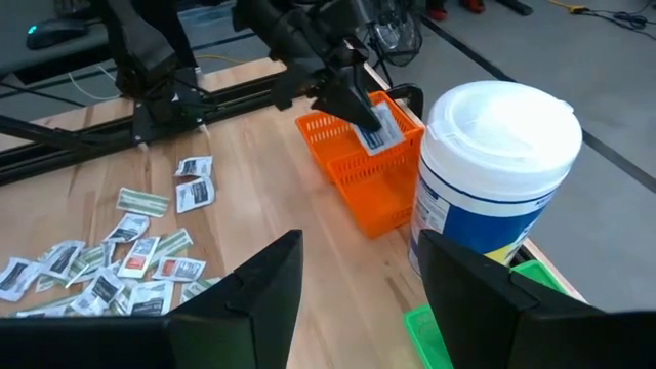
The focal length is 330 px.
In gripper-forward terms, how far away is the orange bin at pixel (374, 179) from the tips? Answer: 36 centimetres
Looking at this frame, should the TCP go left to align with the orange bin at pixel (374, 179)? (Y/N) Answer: N
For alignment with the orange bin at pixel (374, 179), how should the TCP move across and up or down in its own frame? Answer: right by 5 centimetres and down by 11 centimetres
